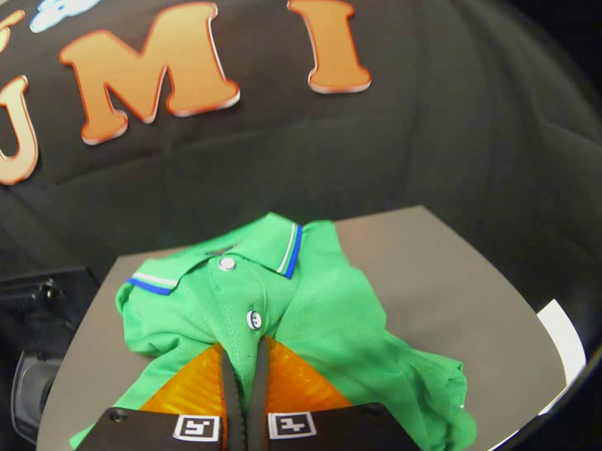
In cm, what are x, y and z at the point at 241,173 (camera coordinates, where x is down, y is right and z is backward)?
(-14.2, -13.5, -61.1)

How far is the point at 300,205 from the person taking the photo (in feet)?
2.270

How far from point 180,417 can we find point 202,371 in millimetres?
41

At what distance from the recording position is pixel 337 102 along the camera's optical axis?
0.579 meters

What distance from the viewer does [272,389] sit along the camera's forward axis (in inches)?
3.47

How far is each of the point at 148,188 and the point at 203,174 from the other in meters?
0.141

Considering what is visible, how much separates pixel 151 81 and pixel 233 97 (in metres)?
0.191

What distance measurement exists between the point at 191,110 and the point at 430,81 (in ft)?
2.158

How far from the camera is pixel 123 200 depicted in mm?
561

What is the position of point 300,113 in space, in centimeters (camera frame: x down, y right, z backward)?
(-29.4, 0.9, -57.2)

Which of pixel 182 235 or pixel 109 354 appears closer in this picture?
pixel 109 354

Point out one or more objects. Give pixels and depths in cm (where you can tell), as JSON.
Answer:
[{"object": "grey tabletop", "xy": [452, 299], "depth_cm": 20.3}, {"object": "black raised panel", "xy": [28, 304]}, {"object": "dark washing machine", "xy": [34, 387]}, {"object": "white sheet", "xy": [563, 342]}, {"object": "green polo shirt", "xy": [320, 318]}]

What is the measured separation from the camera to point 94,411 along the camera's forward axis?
0.106 m

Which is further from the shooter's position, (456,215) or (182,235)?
(456,215)

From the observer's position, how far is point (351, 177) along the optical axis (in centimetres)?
68.5

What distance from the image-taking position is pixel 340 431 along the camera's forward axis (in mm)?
56

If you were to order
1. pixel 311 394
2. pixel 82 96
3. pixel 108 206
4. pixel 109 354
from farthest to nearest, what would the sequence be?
pixel 108 206 → pixel 82 96 → pixel 109 354 → pixel 311 394

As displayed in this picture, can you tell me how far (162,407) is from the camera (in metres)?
0.065
